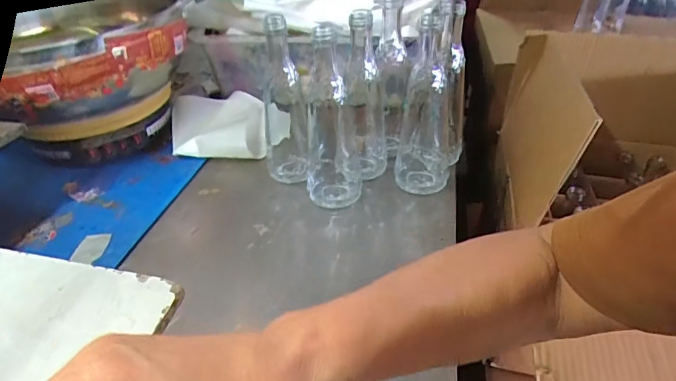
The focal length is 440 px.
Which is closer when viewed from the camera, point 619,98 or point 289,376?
point 289,376

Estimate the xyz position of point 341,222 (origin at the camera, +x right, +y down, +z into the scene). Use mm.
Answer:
(4, 39, 540)

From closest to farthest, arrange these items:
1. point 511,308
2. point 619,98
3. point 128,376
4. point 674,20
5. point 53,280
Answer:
point 128,376
point 511,308
point 53,280
point 619,98
point 674,20

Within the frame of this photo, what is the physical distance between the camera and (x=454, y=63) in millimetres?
586

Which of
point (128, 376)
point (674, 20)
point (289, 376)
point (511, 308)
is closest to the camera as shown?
point (128, 376)

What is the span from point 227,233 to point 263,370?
379mm

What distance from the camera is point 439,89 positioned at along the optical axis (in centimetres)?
52.4

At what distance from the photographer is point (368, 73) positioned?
53.6cm

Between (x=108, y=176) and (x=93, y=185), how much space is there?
2.3cm

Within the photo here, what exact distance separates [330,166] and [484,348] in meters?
0.362

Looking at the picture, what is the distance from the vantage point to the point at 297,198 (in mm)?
584

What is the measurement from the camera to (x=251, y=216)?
545mm

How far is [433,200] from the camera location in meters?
0.574

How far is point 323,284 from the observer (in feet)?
1.549

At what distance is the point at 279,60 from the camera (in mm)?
521

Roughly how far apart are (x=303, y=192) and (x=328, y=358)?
410 millimetres

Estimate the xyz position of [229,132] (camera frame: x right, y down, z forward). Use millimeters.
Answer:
(-154, -82, 627)

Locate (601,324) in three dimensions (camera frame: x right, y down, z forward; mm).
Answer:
(172, 87, 290)

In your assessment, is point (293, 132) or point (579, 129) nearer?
point (293, 132)

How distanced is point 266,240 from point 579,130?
65.5cm

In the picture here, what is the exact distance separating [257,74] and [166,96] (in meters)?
0.153

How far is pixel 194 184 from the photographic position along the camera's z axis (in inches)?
24.41

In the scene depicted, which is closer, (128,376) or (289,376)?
(128,376)
